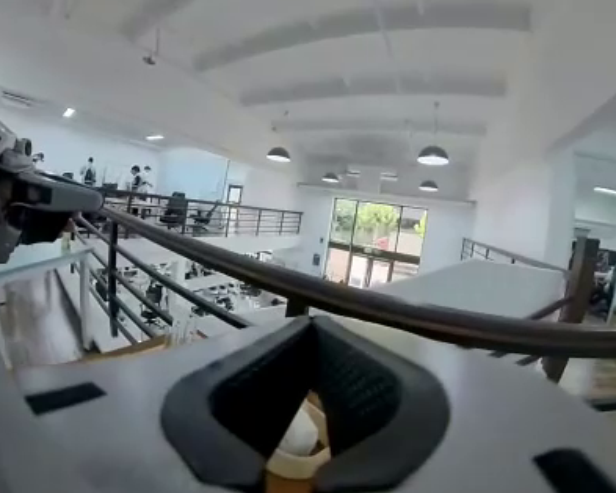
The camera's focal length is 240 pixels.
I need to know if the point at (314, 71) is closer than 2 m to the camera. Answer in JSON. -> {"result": false}
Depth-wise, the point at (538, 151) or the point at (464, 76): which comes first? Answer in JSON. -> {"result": "point at (538, 151)"}
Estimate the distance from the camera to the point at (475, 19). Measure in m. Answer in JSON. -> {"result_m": 1.57}
